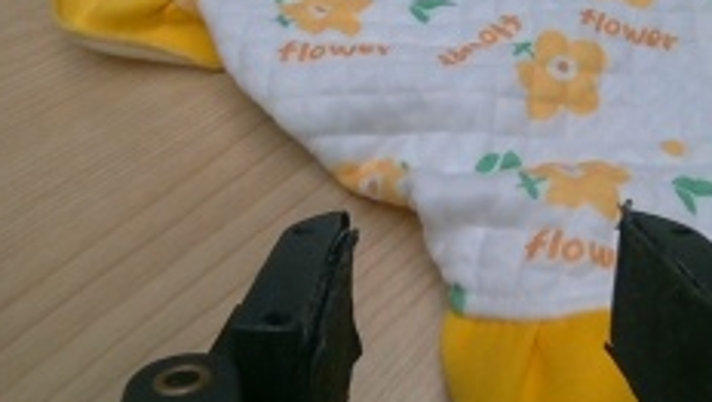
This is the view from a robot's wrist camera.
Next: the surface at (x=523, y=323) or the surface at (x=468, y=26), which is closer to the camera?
surface at (x=523, y=323)
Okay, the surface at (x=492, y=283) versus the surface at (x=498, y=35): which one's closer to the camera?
surface at (x=492, y=283)
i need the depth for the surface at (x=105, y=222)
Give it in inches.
7.7
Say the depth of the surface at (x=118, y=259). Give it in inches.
7.4
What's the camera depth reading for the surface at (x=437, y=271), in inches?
6.9
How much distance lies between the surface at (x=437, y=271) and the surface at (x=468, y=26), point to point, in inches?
3.2
